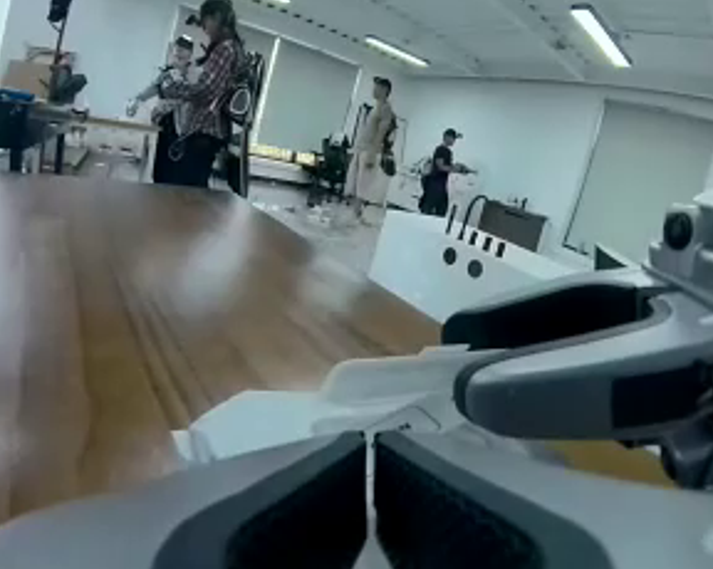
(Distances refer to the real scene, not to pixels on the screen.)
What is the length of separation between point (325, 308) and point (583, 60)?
5067mm

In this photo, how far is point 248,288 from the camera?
0.413m

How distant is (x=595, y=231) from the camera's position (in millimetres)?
4149

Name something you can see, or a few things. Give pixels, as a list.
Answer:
- pack (276, 431)

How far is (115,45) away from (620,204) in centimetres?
698.6

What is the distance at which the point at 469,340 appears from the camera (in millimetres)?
182

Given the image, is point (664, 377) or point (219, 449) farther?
point (219, 449)

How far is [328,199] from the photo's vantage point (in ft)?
15.919

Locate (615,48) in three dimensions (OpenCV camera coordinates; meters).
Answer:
(2.360, -2.079, 2.561)

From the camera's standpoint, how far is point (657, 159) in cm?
349.5

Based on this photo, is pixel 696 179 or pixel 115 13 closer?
pixel 696 179

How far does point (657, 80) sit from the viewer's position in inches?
125.89

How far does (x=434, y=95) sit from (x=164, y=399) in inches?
220.92

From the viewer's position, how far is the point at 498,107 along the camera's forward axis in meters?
4.564

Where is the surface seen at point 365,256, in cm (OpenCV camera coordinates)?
(8.0, -25.7, 337.9)

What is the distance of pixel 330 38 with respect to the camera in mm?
4258

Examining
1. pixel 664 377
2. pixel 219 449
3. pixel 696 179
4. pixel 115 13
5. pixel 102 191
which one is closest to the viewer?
pixel 664 377

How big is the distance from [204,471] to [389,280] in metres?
2.578
